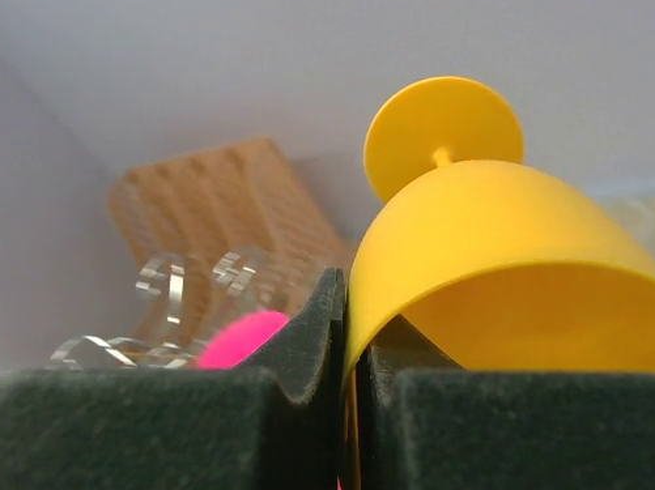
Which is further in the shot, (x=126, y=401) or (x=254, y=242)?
(x=254, y=242)

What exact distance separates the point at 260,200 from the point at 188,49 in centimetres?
26.3

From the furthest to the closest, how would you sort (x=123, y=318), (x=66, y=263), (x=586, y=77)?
(x=123, y=318) → (x=66, y=263) → (x=586, y=77)

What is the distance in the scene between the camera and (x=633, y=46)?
575 mm

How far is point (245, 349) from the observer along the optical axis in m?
0.363

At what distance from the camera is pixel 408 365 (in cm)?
8.1

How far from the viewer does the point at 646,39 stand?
56.6 cm

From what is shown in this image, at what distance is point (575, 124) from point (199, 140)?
608 mm

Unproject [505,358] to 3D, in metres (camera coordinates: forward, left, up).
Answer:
(0.154, -0.054, -0.034)

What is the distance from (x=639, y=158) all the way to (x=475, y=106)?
59.3 centimetres

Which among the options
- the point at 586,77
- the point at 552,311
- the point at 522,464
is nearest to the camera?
the point at 522,464

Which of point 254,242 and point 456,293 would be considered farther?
point 254,242

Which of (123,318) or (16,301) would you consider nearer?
(16,301)

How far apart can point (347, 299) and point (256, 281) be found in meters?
0.720

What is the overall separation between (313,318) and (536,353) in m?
0.081

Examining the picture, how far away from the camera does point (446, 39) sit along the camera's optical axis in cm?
63.8

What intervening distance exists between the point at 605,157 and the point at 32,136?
0.938 meters

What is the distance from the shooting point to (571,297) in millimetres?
142

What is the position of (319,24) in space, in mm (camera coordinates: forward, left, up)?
(674, 10, 295)

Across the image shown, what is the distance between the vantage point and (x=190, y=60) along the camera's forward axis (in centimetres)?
77.9

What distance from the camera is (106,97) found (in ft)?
2.910

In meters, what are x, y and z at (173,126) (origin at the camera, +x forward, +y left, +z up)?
(0.896, 0.267, 0.207)

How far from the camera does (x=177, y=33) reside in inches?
29.44
